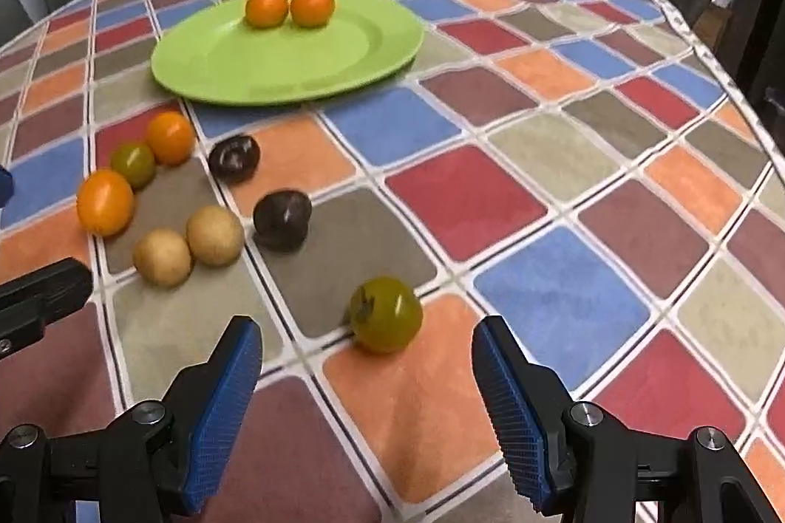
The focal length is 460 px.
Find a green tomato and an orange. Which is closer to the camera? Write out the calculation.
Green tomato: pixel (382, 311), depth ~ 16.3 cm
Orange: pixel (103, 197), depth ~ 20.3 cm
Depths: 16.3 < 20.3
Closer to the camera: green tomato
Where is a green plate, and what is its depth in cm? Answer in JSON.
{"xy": [213, 57], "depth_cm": 34.8}
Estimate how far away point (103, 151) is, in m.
0.269
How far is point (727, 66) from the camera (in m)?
1.441
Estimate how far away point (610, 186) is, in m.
0.245
